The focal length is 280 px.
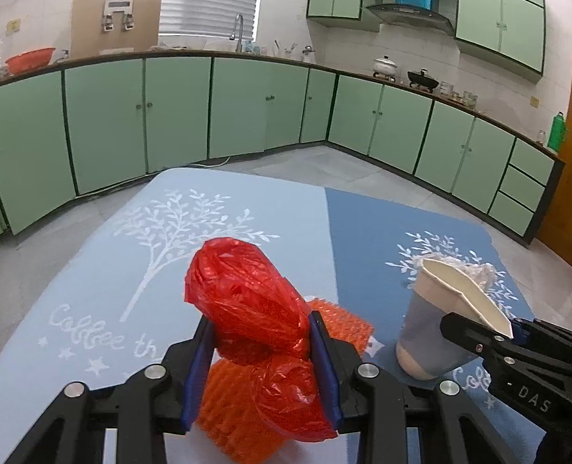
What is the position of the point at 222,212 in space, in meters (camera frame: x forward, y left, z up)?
(0.334, 0.078, 0.024)

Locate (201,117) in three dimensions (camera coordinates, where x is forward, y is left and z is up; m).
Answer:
(1.542, 0.496, 0.704)

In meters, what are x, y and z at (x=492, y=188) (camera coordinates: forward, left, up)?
(1.702, -1.596, 0.353)

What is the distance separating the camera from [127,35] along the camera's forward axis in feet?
3.563

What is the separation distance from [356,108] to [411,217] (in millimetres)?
2212

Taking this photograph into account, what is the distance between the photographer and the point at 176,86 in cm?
130.8

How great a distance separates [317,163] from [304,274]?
1946 millimetres

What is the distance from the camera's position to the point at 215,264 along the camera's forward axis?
0.088 meters

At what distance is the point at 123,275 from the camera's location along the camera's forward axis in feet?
0.732

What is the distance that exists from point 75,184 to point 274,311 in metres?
1.517

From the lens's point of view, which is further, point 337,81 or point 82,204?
point 337,81

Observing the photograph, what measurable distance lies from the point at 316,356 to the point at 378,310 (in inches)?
6.52

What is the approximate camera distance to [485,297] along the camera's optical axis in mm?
159

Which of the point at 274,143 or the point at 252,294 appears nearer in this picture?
the point at 252,294

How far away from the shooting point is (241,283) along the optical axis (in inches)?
3.51

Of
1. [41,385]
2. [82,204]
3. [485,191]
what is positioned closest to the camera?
[41,385]

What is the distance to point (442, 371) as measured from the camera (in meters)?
0.161

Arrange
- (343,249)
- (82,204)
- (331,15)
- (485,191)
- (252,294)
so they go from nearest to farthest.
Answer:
(252,294), (343,249), (82,204), (485,191), (331,15)

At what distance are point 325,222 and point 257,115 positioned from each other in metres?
1.697

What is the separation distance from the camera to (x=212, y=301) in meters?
0.084

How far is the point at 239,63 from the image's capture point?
1.509 metres

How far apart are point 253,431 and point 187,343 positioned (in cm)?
7.3
